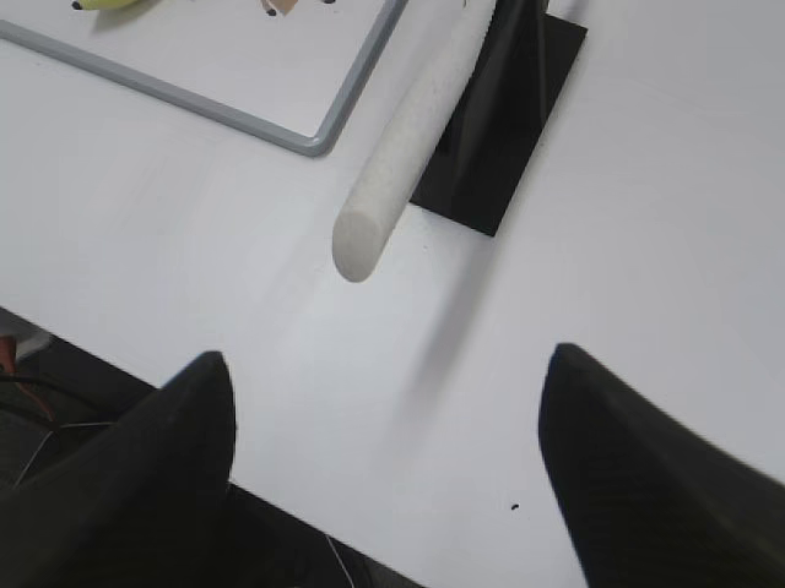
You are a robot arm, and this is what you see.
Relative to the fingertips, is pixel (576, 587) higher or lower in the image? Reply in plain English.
In the image, pixel (576, 587) appears lower than the fingertips.
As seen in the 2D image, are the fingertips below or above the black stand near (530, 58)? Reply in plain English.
The fingertips appear below the black stand near (530, 58) in the 2D image.
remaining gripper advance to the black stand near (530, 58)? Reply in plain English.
Moving straight along its axis, the tool tip reaches the level of the black stand near (530, 58) after 230 millimeters.
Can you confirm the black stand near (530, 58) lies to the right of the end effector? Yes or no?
yes
